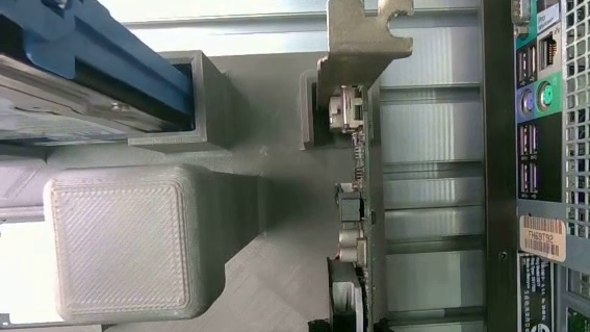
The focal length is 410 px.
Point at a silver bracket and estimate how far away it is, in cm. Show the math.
Location: (361, 43)
Edge pixels: (329, 51), (411, 51)
Apparent size = 411 - 329 = 82 px
Real size: about 1.9 cm
Distance from the camera = focal length * real size / apparent size = 410 * 1.9 / 82 = 9.5 cm
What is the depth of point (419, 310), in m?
0.224
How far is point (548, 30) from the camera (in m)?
0.170
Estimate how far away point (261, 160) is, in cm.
21.1
